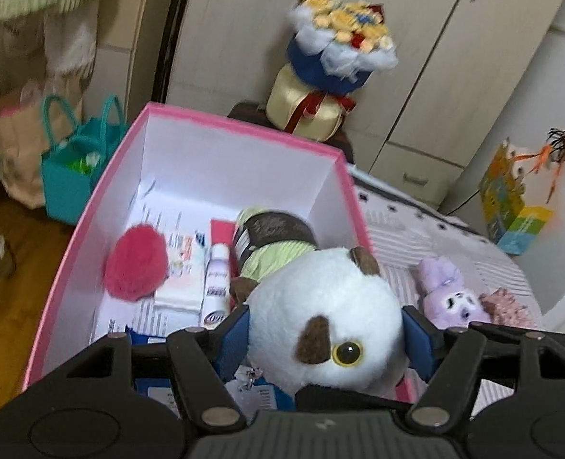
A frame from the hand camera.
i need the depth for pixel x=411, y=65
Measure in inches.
approximately 36.8 inches
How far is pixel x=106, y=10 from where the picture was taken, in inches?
approximately 34.6 inches
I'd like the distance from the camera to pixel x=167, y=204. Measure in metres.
approximately 0.378 metres
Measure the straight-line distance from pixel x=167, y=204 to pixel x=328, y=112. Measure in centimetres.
approximately 56.2 centimetres
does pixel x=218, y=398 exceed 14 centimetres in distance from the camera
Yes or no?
no
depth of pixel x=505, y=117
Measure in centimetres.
approximately 103.0 centimetres
